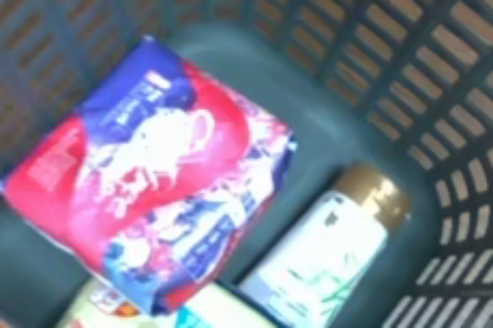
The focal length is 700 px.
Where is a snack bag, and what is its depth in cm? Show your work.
Position in the image: (146, 185)
Endpoints: (84, 260), (219, 85)
Apparent span = sqrt((219 - 84)**2 + (260 - 85)**2) = 221 px
Actual span ~ 12.8 cm
Distance = focal length * actual span / apparent span = 700 * 12.8 / 221 = 40.5 cm
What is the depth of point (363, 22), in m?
0.38
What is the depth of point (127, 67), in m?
0.42
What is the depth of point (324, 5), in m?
0.40
